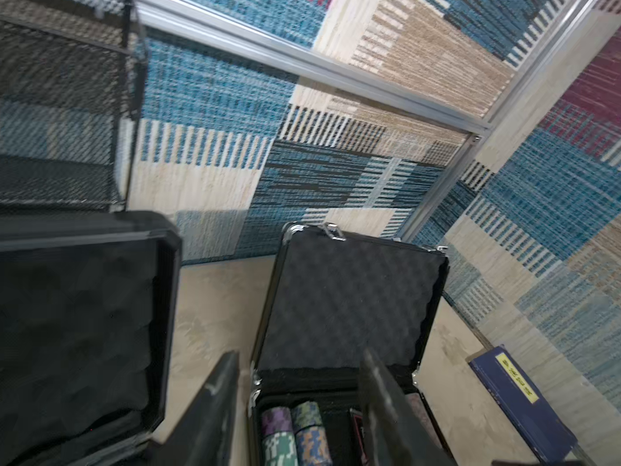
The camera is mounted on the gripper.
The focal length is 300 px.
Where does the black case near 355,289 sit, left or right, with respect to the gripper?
right

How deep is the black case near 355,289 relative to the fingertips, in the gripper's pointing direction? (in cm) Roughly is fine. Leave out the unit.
28

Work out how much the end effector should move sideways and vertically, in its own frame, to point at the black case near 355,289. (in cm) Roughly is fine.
8 to the right; 23 down

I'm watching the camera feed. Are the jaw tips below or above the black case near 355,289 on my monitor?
below

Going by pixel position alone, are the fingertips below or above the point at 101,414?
above

